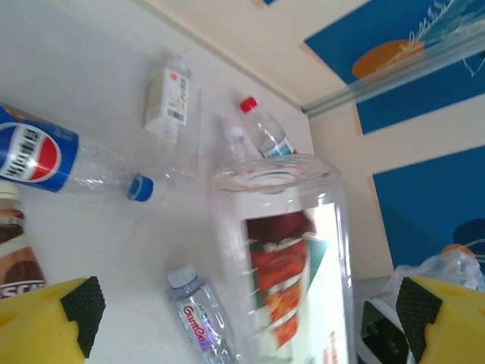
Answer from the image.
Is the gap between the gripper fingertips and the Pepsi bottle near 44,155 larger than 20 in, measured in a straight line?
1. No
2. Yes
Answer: 1
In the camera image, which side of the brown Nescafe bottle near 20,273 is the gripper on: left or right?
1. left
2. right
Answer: 2
